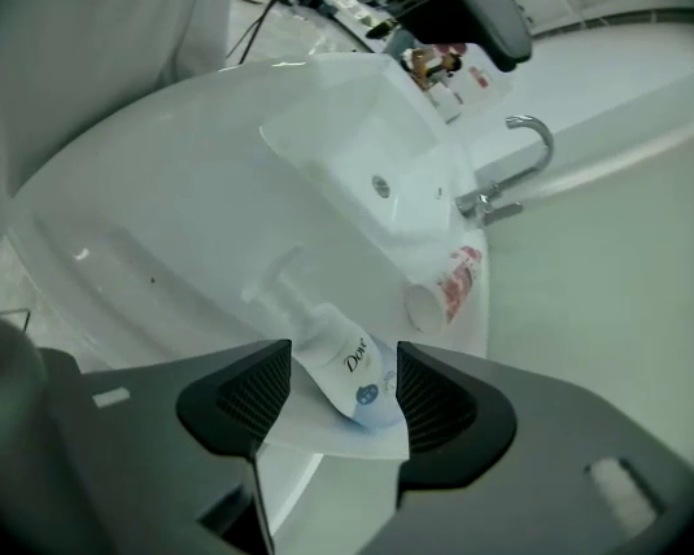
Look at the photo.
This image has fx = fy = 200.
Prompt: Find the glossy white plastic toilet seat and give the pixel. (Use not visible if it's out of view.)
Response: not visible

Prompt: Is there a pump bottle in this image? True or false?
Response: true

